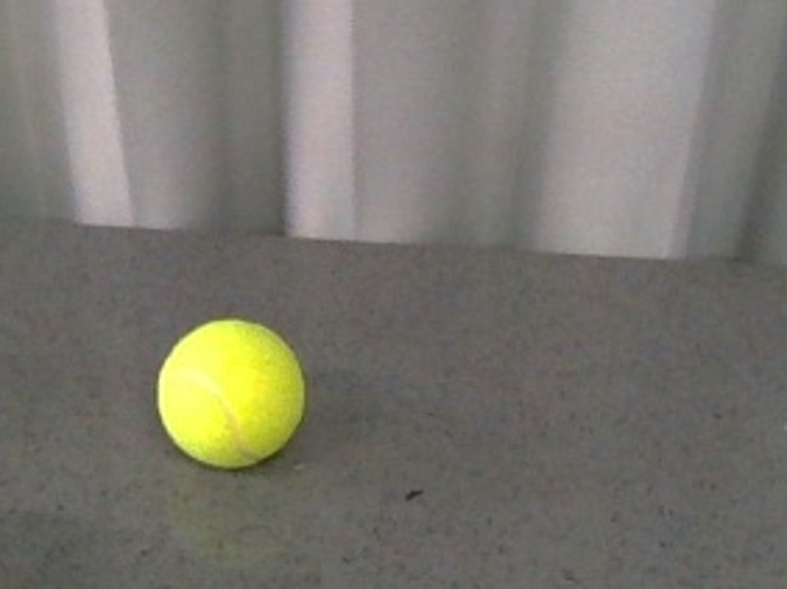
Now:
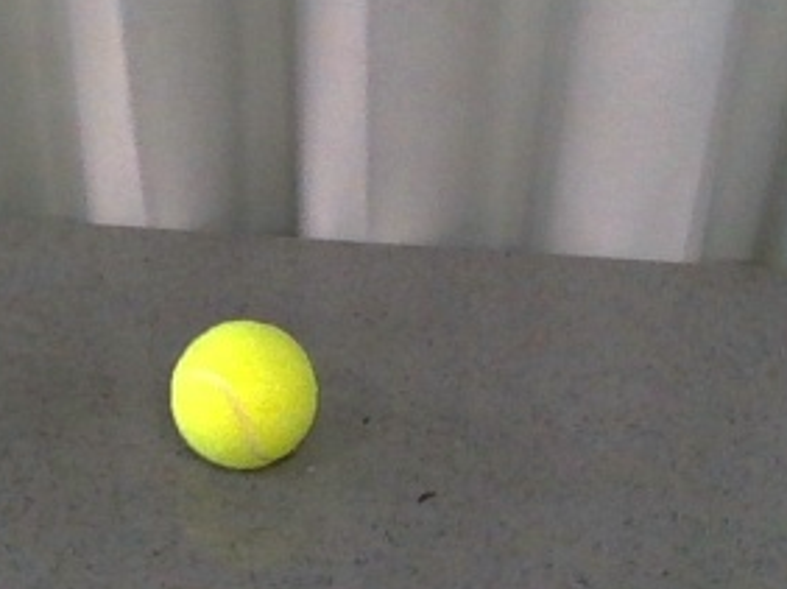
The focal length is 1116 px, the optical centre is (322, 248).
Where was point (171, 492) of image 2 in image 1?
[159, 492]
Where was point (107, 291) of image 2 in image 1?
[94, 291]
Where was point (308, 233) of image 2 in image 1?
[295, 231]
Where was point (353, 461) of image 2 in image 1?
[340, 460]
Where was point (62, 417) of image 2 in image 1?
[50, 417]
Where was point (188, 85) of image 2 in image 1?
[174, 84]
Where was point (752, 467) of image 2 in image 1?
[737, 463]
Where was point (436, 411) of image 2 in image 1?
[424, 409]
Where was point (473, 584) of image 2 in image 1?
[460, 581]
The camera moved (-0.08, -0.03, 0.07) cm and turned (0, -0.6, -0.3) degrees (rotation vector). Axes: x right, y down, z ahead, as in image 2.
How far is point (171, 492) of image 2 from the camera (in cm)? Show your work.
Same point in image 1: (159, 492)
Lens distortion: small
Corrected for the turn = (159, 492) rotated by (0, 0.6, 0.3) degrees = (170, 491)
Parallax in x = 170 − 171 = -1 px, too small to triangulate
Estimated depth ≈ 51.1 cm
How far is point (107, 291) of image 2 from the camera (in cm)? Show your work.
Same point in image 1: (94, 291)
Lens distortion: small
Corrected for the turn = (94, 291) rotated by (0, 0.6, 0.3) degrees = (106, 290)
Parallax in x = 106 − 107 = -1 px, too small to triangulate
Estimated depth ≈ 66.2 cm
